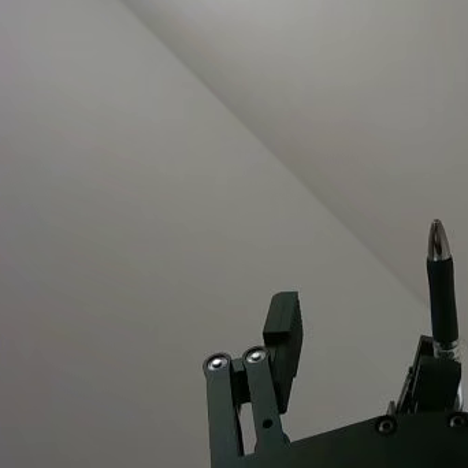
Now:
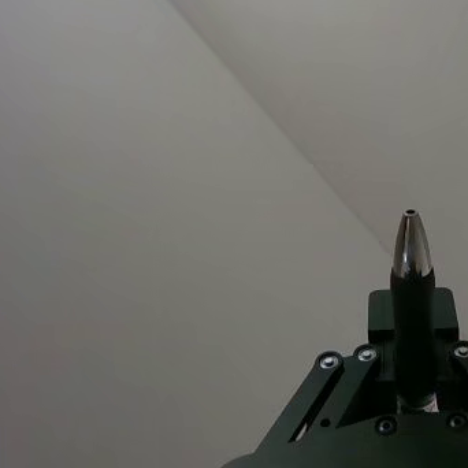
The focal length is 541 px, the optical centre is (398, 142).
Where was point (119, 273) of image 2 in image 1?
[164, 327]
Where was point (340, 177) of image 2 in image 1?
[360, 222]
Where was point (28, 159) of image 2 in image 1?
[78, 228]
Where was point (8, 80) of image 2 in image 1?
[58, 158]
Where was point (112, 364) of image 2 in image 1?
[163, 413]
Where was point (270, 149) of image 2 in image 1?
[293, 202]
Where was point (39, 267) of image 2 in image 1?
[92, 327]
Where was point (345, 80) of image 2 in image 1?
[358, 134]
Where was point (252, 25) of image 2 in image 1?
[271, 91]
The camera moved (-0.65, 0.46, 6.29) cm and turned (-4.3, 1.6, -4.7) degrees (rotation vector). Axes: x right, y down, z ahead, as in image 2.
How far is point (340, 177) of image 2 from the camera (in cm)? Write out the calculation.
Match in image 1: (360, 222)
Lens distortion: small
Without the rotation = (360, 222) rotated by (4.3, -1.6, 4.7) degrees = (340, 177)
Shift in x = 340 - 340 = 0 px, too small to triangulate
Depth ~ 79.6 cm
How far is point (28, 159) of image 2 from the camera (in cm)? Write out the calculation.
Match in image 1: (78, 228)
Lens distortion: too large to triangulate
Depth ~ 64.3 cm
